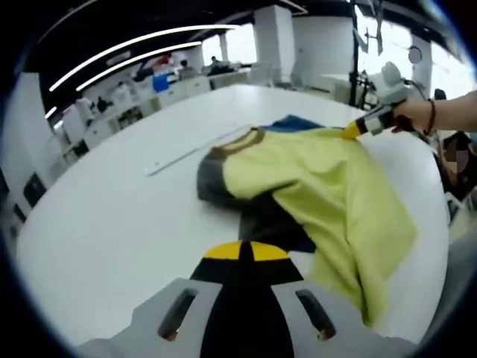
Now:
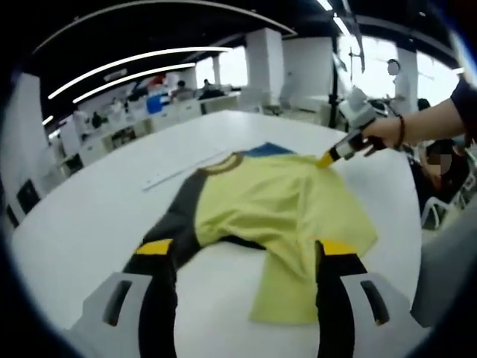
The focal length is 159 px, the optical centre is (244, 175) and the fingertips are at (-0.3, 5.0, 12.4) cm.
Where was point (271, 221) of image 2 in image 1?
[311, 205]
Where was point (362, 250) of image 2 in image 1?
[403, 252]
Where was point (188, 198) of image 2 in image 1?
[209, 181]
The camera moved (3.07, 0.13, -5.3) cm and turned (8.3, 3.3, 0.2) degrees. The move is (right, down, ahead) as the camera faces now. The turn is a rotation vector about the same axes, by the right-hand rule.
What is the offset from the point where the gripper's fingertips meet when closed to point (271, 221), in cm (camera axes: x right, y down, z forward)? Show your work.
Match in image 1: (311, 205)
Lens distortion: too large to triangulate
Depth by eye ≈ 21.2 cm
Right of the camera ≈ 3.8 cm
Down from the camera ≈ 6.5 cm
From the fingertips = (right, down, depth) - fingertips = (3.8, 6.5, 21.2) - (-0.3, 5.0, 12.4) = (4.1, 1.5, 8.8) cm
Is that point where the fingertips would close? no
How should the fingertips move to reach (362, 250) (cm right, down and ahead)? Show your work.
Match in image 1: (403, 252)
Lens distortion: too large to triangulate
Depth by eye ≈ 16.3 cm
Right of the camera ≈ 17.2 cm
Down from the camera ≈ 10.9 cm
From the fingertips = (right, down, depth) - fingertips = (17.2, 10.9, 16.3) - (-0.3, 5.0, 12.4) = (17.5, 5.9, 3.9) cm
Is that point where the fingertips would close? no
